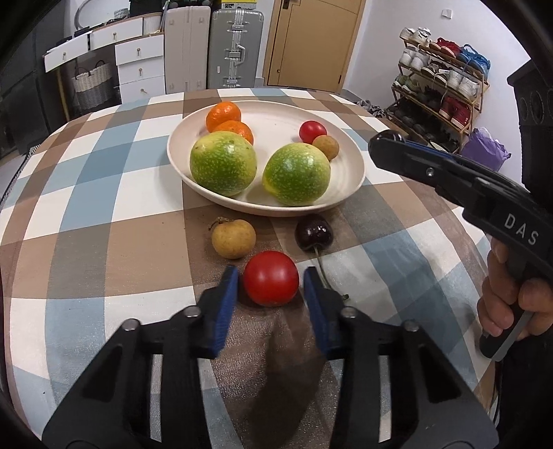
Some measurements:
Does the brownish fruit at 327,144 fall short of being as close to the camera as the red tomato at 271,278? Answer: Yes.
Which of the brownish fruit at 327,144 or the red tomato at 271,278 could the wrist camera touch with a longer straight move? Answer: The brownish fruit.
